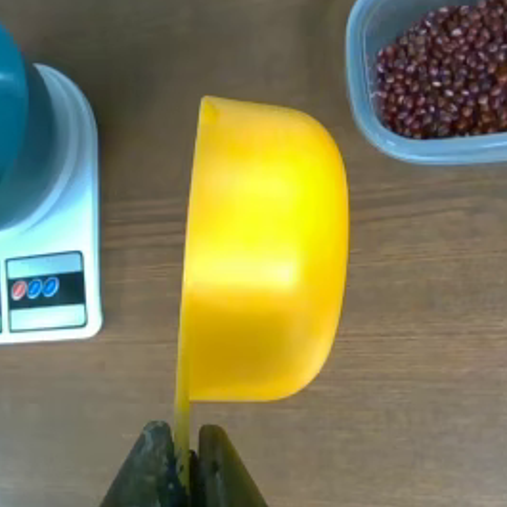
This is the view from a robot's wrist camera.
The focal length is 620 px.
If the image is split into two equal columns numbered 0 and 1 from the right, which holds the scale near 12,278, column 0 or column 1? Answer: column 1
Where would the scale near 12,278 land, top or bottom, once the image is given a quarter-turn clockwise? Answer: top
